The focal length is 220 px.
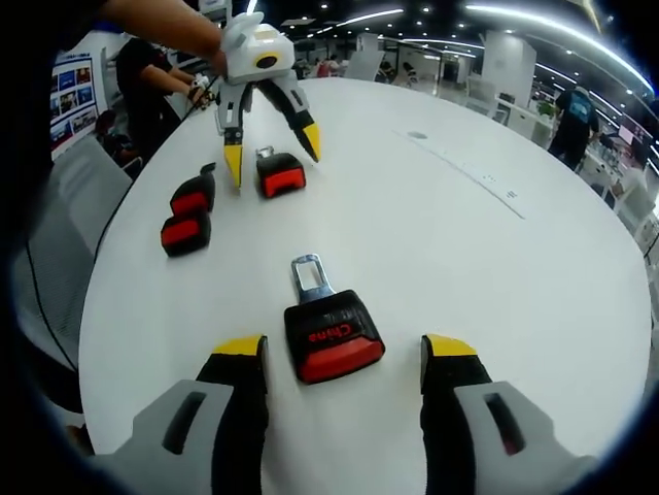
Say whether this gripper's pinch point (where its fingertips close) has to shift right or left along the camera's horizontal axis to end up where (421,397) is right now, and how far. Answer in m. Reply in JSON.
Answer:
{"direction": "right", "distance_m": 0.047}

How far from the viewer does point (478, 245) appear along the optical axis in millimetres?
177

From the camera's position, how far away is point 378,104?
571 mm

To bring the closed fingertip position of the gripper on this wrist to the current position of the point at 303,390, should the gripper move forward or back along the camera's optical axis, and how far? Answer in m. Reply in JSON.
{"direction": "back", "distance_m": 0.019}

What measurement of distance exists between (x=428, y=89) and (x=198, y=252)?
5.719 metres

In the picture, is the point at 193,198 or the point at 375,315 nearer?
the point at 375,315

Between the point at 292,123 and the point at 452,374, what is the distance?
0.931 ft

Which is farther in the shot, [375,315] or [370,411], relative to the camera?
[375,315]

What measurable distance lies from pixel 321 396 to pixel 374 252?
0.381ft

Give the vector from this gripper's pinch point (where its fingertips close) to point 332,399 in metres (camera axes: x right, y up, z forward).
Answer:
(-0.006, -0.028, -0.023)

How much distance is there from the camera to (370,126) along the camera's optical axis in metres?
0.402

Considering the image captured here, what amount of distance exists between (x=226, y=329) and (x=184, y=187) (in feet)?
0.620

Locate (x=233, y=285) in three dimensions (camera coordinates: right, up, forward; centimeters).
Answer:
(-8.2, -3.3, 15.8)

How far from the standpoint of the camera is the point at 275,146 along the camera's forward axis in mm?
344

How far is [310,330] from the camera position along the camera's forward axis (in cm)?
10.2

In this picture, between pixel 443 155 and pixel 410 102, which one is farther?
pixel 410 102

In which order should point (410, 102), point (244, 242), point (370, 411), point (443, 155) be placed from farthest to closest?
point (410, 102), point (443, 155), point (244, 242), point (370, 411)

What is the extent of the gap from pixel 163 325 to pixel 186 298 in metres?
0.034

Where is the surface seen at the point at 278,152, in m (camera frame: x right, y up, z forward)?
(-0.094, 0.149, 0.324)

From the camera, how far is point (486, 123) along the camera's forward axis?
0.551 m

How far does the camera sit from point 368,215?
209 mm

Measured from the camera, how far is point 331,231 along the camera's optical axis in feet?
0.639

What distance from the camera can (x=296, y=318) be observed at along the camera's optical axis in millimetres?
109

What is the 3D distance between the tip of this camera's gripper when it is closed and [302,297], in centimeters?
4.2

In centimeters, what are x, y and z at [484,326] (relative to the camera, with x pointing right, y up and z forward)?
(10.8, -6.0, 12.4)

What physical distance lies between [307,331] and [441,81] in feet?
18.531

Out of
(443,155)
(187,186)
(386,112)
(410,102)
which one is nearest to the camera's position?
(187,186)
